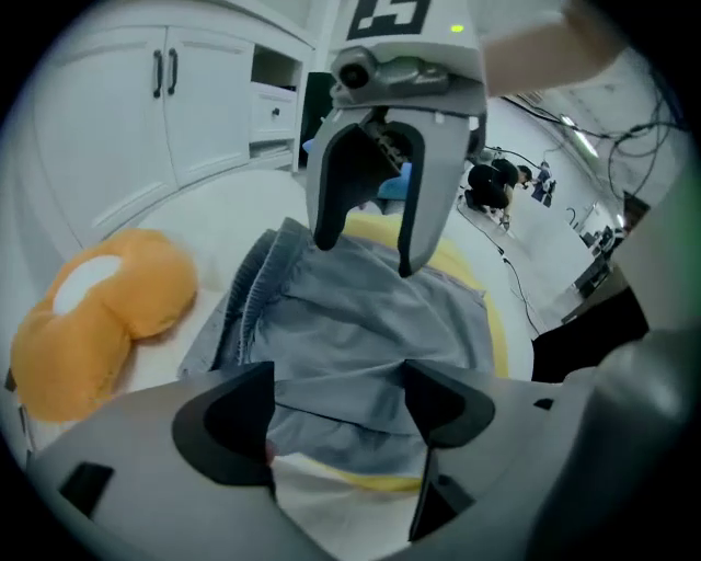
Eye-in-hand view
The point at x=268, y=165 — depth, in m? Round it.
The estimated depth of the point at x=268, y=165 from the camera is 0.59 m.
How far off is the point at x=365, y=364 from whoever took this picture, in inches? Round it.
In this image, the depth of the point at x=365, y=364 is roughly 4 in.
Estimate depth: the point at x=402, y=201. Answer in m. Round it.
The camera sees the point at x=402, y=201 at a depth of 0.38 m.
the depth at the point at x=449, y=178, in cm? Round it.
From the lens, the point at x=449, y=178 is about 7 cm away.
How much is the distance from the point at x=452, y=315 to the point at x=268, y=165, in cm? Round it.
From the point at x=452, y=315 to the point at x=268, y=165 it is 83 cm.
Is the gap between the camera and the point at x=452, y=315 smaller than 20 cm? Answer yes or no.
Yes
